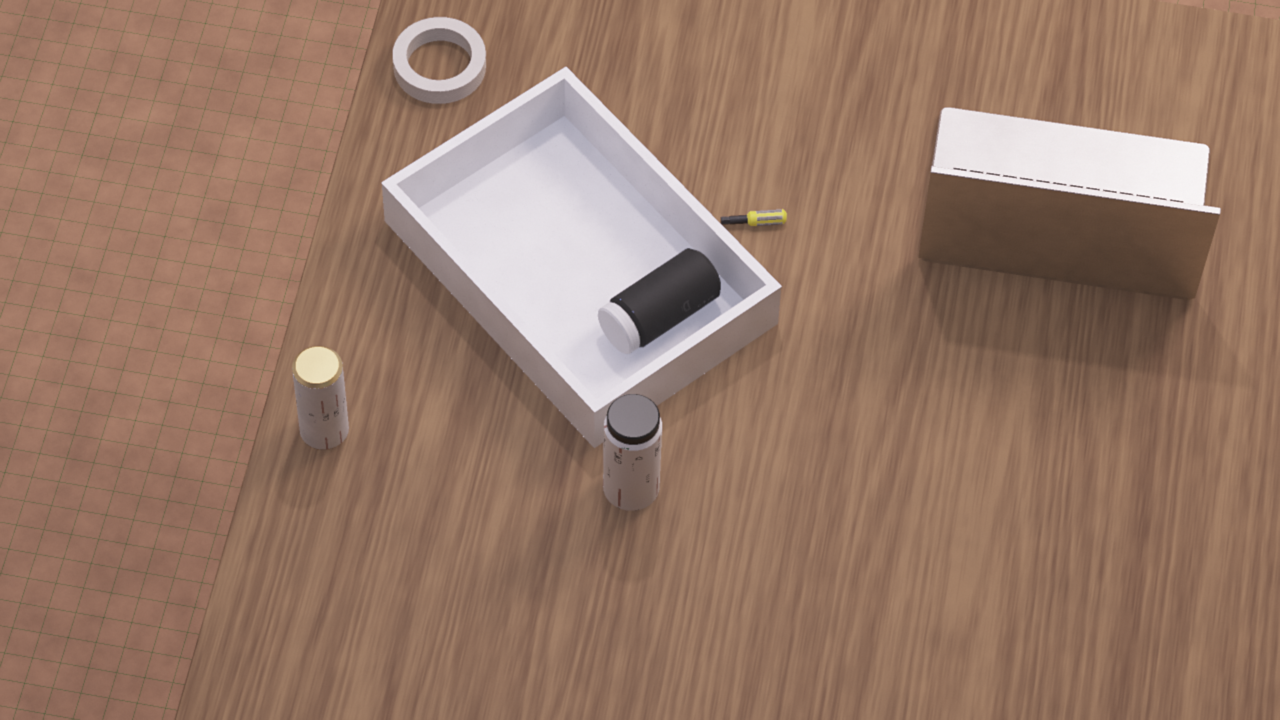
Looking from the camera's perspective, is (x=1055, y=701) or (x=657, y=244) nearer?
(x=1055, y=701)

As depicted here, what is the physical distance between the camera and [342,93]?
517.3 cm

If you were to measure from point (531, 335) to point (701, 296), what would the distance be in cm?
20.0

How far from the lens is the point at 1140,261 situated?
12.837 ft

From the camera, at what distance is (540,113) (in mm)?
4052

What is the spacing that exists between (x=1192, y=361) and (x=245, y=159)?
1.69 meters

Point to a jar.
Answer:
(659, 301)

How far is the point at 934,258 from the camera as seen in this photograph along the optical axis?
3984mm

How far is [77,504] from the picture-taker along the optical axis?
4.80 metres

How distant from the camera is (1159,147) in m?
4.07

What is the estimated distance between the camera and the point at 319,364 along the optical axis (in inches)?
147.71

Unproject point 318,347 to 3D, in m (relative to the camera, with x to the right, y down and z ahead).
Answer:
(-0.340, -0.013, 3.763)

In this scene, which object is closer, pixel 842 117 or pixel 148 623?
pixel 842 117

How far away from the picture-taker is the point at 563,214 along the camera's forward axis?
4019mm

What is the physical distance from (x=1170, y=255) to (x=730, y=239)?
481 mm

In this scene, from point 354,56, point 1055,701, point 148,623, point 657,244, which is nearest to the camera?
point 1055,701

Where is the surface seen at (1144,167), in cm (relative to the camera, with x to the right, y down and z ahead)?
(57.4, -21.9, 405.6)

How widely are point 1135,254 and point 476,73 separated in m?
0.79
